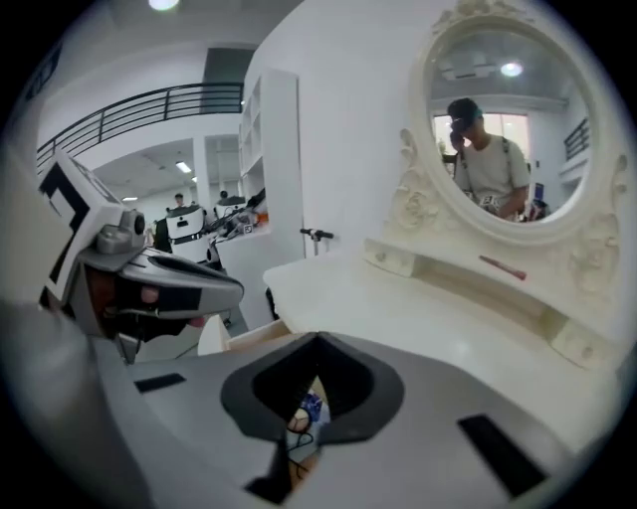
**Tell me the distance between the point at (389, 302) and the point at (209, 243). (Unit: cm) Roughly is fine.**
Roughly 113 centimeters.

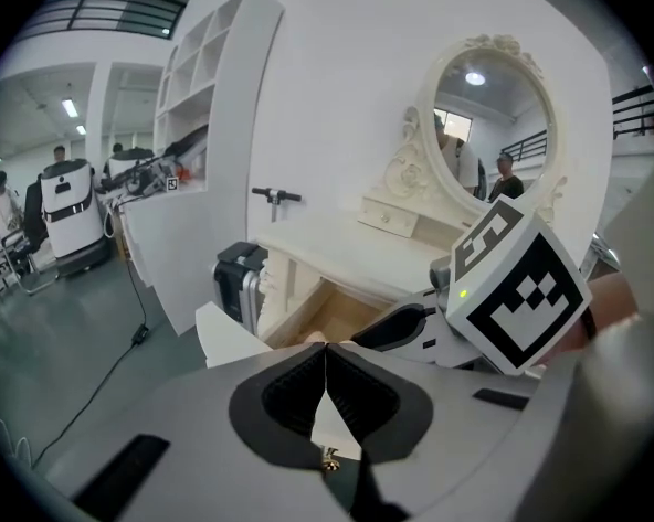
**Tell me the distance between the drawer at (337, 312) and the point at (456, 159). (Unit: cm) Roughly is fine.**
Roughly 61 centimeters.

